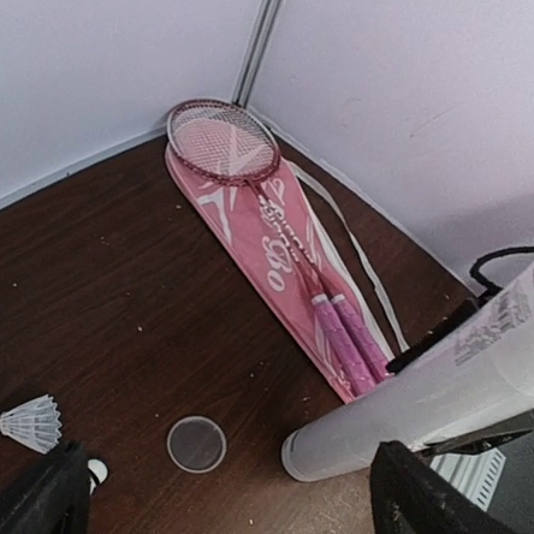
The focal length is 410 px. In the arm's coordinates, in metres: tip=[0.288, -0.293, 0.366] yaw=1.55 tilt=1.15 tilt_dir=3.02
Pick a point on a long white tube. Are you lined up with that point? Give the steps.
Long white tube: pixel (527, 350)
Spot straight below the gripper: (152, 524)
Gap right in the image ≈ 0.127 m
Gap up in the image ≈ 0.041 m
Image right, in the arm's axes = (cos(yaw), sin(yaw)) = (cos(1.55), sin(1.55)) = (0.021, 1.000)
Image up, in the arm's axes = (-sin(yaw), cos(yaw)) = (-1.000, 0.021)
Move = gap right × image right + gap up × image up = 0.127 × (0.021, 1.000) + 0.041 × (-1.000, 0.021) = (-0.038, 0.128) m
Goal = tip + move = (0.288, -0.293) + (-0.038, 0.128) = (0.250, -0.165) m
Length of the move = √((-0.038)² + 0.128²) = 0.134 m
Lined up (within 0.02 m)? 0.134 ≥ 0.02, so no
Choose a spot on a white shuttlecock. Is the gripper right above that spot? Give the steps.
White shuttlecock: pixel (33, 425)
Spot straight below the gripper: (152, 524)
Gap right in the image ≈ -0.131 m
Gap up in the image ≈ 0.078 m
Image right, in the arm's axes = (cos(yaw), sin(yaw)) = (cos(1.55), sin(1.55)) = (0.021, 1.000)
Image up, in the arm's axes = (-sin(yaw), cos(yaw)) = (-1.000, 0.021)
Move = gap right × image right + gap up × image up = -0.131 × (0.021, 1.000) + 0.078 × (-1.000, 0.021) = (-0.081, -0.129) m
Goal = tip + move = (0.288, -0.293) + (-0.081, -0.129) = (0.207, -0.422) m
Length of the move = √((-0.081)² + (-0.129)²) = 0.152 m
Lined up (within 0.02 m)? 0.152 ≥ 0.02, so no
